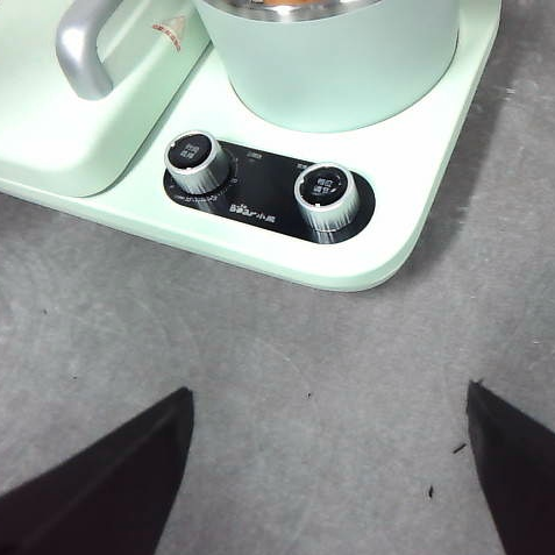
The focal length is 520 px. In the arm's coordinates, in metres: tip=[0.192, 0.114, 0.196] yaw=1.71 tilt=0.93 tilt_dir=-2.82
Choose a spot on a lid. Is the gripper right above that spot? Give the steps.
Lid: at (62, 84)
Where the gripper would land: (408, 506)
Gap right in the picture ≈ -0.186 m
Gap up in the picture ≈ 0.233 m
Picture right, in the arm's axes = (cos(yaw), sin(yaw)) = (cos(1.71), sin(1.71)) = (-0.139, 0.990)
Picture up, in the arm's axes = (-sin(yaw), cos(yaw)) = (-0.990, -0.139)
Move = gap right · picture right + gap up · picture up = -0.186 · (-0.139, 0.990) + 0.233 · (-0.990, -0.139) = (-0.205, -0.217) m
Target = tip + move = (0.192, 0.114) + (-0.205, -0.217) = (-0.013, -0.103) m
Length of the move = √((-0.205)² + (-0.217)²) = 0.299 m
Lined up (within 0.02 m)? 0.299 ≥ 0.02, so no
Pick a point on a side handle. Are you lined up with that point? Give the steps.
Side handle: at (80, 26)
Where the gripper would land: (408, 506)
Gap right in the picture ≈ -0.152 m
Gap up in the picture ≈ 0.234 m
Picture right, in the arm's axes = (cos(yaw), sin(yaw)) = (cos(1.71), sin(1.71)) = (-0.139, 0.990)
Picture up, in the arm's axes = (-sin(yaw), cos(yaw)) = (-0.990, -0.139)
Move = gap right · picture right + gap up · picture up = -0.152 · (-0.139, 0.990) + 0.234 · (-0.990, -0.139) = (-0.211, -0.183) m
Target = tip + move = (0.192, 0.114) + (-0.211, -0.183) = (-0.019, -0.069) m
Length of the move = √((-0.211)² + (-0.183)²) = 0.279 m
Lined up (within 0.02 m)? 0.279 ≥ 0.02, so no
